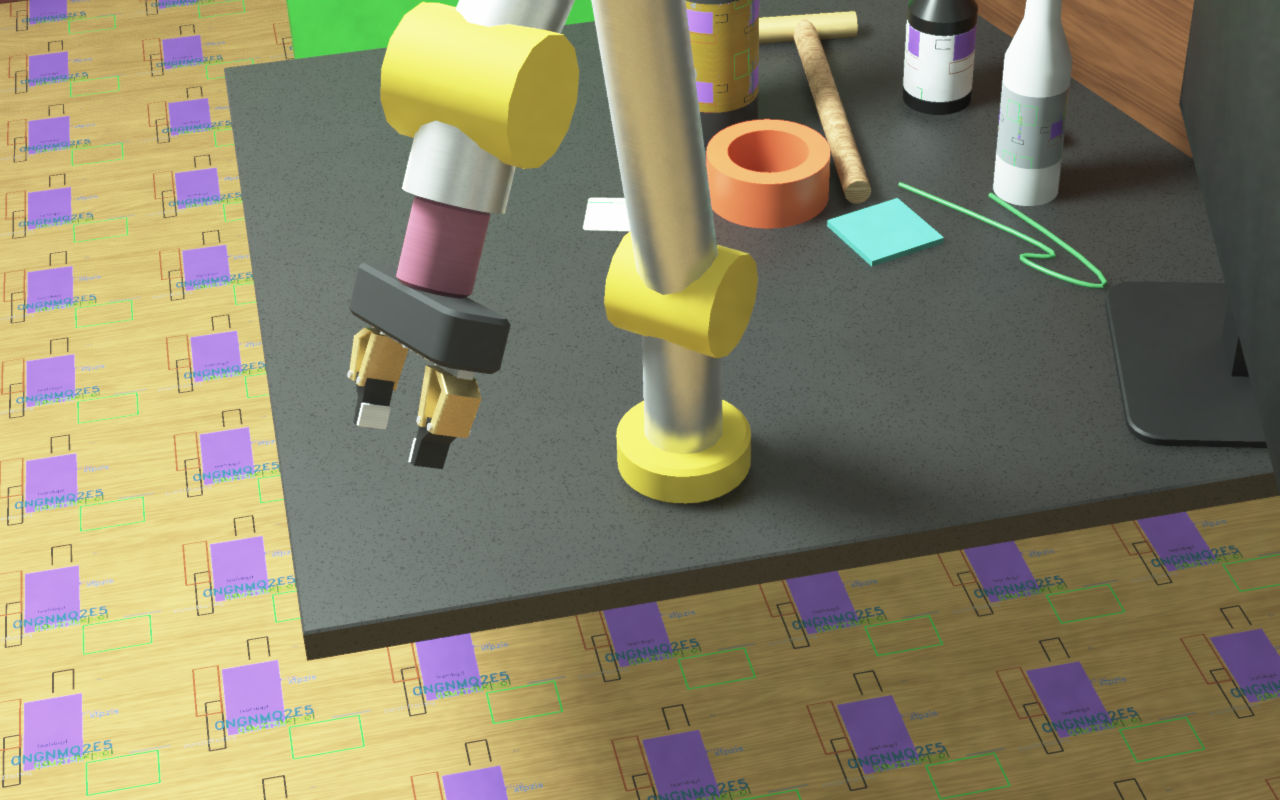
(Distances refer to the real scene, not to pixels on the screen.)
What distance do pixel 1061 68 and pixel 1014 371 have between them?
303 millimetres

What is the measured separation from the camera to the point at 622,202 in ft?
6.642

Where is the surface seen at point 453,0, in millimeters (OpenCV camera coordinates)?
(-297, -636, 3435)

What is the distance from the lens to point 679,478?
1.660 m

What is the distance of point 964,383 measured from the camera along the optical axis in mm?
1793

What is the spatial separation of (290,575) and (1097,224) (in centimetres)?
118.8

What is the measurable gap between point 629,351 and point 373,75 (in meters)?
0.556

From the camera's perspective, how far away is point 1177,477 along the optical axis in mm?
1691

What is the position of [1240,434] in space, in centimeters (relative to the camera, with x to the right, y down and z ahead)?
(47.7, 2.7, 171.5)

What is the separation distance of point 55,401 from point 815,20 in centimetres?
131.1

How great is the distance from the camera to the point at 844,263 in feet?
6.354

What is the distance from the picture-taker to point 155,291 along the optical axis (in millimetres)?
3210

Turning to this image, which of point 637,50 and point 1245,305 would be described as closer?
point 637,50

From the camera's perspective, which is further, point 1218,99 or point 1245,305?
point 1218,99

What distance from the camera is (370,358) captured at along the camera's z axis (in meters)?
1.327

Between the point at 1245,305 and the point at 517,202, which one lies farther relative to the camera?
the point at 517,202

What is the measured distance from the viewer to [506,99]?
1.219 metres
